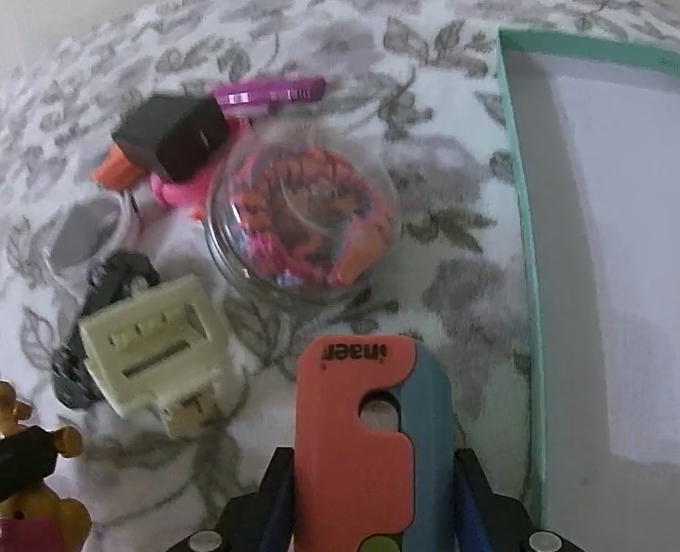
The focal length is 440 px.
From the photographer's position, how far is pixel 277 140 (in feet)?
0.50

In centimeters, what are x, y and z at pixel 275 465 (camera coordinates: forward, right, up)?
(10.3, -1.7, -4.7)

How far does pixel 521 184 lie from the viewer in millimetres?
151

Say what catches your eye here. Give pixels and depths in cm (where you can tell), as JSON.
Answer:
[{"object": "clear round container", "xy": [301, 212]}, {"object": "coral-and-blue plastic toy knife", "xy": [362, 461], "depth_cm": 9.8}, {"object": "cream plastic block", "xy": [155, 352], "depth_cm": 14.7}, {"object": "floral fleece blanket", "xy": [6, 241], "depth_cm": 26.5}]

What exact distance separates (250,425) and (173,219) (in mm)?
121

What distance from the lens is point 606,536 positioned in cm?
10.4

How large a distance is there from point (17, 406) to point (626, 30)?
42.1 centimetres

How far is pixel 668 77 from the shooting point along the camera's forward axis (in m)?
0.19

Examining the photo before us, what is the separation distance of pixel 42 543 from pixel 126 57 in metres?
0.43

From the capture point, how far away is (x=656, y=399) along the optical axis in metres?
0.12

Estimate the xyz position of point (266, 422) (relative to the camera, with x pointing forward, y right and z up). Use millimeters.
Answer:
(154, -27, -53)

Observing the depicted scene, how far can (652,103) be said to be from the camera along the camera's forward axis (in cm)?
19.2

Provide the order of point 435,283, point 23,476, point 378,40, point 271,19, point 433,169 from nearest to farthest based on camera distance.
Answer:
point 23,476, point 435,283, point 433,169, point 378,40, point 271,19

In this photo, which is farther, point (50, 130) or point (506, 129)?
point (50, 130)

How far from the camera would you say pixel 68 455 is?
13.5cm

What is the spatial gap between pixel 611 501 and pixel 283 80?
0.874 ft

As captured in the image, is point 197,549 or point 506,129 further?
point 506,129

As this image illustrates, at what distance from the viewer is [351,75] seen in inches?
9.79
